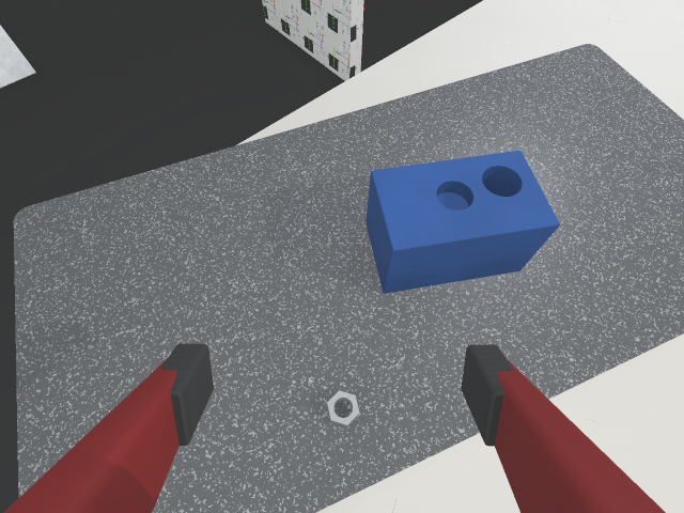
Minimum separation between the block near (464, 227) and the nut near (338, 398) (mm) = 68
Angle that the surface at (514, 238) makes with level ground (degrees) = 90
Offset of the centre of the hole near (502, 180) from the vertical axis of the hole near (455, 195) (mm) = 31
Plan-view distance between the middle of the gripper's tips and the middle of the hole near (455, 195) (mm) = 133
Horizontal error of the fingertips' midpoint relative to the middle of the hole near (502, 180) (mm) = 157
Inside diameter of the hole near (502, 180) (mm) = 23
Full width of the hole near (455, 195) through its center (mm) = 21
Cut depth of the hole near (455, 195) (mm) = 11
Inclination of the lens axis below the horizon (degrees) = 61
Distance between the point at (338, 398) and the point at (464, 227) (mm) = 117
